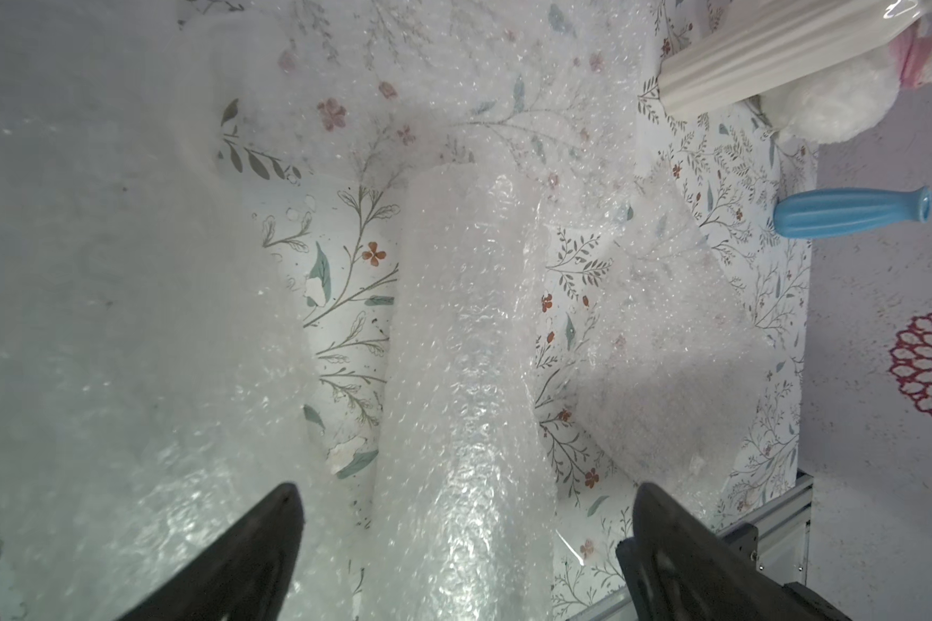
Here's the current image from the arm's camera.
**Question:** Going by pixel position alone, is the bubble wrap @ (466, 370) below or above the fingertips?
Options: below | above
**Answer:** above

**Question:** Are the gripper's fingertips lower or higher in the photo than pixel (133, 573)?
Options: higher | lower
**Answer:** higher

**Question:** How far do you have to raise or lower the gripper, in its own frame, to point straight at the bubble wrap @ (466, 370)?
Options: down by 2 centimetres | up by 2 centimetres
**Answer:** down by 2 centimetres

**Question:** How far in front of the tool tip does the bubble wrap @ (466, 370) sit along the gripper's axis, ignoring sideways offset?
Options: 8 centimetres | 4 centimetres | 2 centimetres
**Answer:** 8 centimetres

